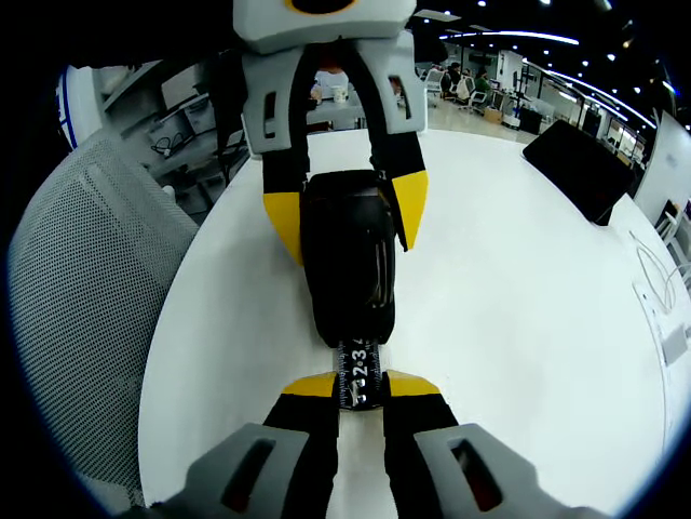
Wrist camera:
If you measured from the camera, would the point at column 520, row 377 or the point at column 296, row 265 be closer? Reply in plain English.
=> The nearer to the camera, of the point at column 520, row 377 and the point at column 296, row 265, is the point at column 520, row 377.
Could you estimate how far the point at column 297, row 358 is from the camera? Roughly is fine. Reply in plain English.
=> The point at column 297, row 358 has a depth from the camera of 13 cm.
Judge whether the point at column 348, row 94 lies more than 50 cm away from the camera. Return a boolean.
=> True
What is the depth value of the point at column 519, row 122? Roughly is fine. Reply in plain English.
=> The camera's distance to the point at column 519, row 122 comes out to 291 cm.
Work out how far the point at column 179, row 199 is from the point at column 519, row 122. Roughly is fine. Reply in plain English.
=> The 3D distance between the point at column 179, row 199 and the point at column 519, row 122 comes to 527 cm.
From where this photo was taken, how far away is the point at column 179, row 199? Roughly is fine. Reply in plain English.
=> In camera coordinates, the point at column 179, row 199 has a depth of 122 cm.
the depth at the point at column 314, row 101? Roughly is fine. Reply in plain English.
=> Looking through the camera, the point at column 314, row 101 is about 80 cm away.
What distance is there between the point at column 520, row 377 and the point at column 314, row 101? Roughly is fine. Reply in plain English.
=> Taking depth into account, the point at column 520, row 377 and the point at column 314, row 101 are 108 cm apart.
